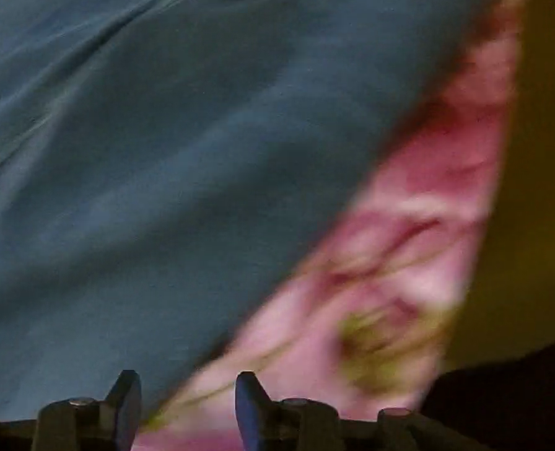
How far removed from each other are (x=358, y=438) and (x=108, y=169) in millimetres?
210

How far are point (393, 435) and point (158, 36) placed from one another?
0.256 meters

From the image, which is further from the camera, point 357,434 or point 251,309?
point 251,309

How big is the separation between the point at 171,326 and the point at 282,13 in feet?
0.671

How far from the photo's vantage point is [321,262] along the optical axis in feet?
0.790

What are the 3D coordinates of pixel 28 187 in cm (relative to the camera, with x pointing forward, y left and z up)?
(23.8, 14.1, 2.5)

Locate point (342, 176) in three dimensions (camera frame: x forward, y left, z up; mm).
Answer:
(251, -36, 27)

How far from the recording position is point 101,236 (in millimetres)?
235

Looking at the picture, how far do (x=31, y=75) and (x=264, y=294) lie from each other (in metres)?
0.208

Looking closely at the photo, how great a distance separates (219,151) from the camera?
0.250 metres

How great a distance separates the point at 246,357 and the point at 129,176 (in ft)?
0.390

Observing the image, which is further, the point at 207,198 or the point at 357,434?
the point at 207,198

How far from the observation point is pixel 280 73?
0.877ft

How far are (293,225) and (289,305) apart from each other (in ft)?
0.138

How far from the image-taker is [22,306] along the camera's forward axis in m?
0.230

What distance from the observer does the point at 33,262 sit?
22.9cm

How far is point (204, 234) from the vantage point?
242 millimetres

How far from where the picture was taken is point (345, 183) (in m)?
0.251

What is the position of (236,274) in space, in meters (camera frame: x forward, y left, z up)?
(0.237, 0.021, -0.025)

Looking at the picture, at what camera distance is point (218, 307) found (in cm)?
23.2
